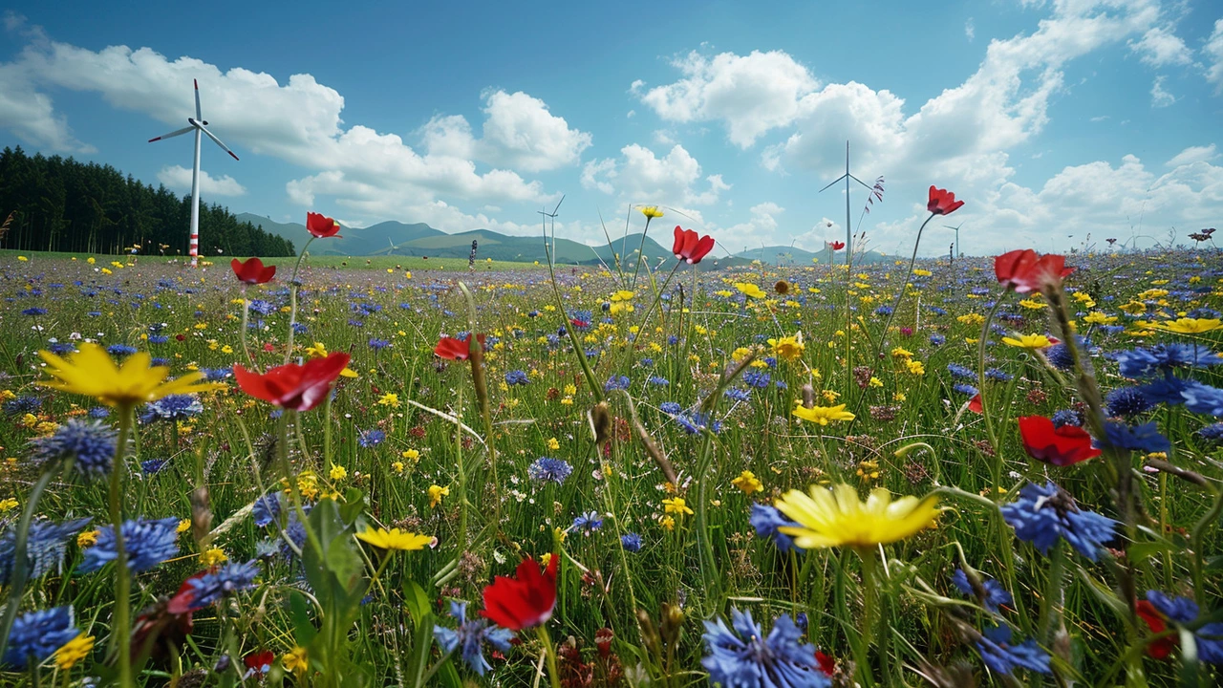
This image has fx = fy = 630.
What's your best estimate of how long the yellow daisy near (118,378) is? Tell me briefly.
6.0 centimeters.
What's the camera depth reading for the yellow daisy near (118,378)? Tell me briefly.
Its depth is about 21.7 centimeters.
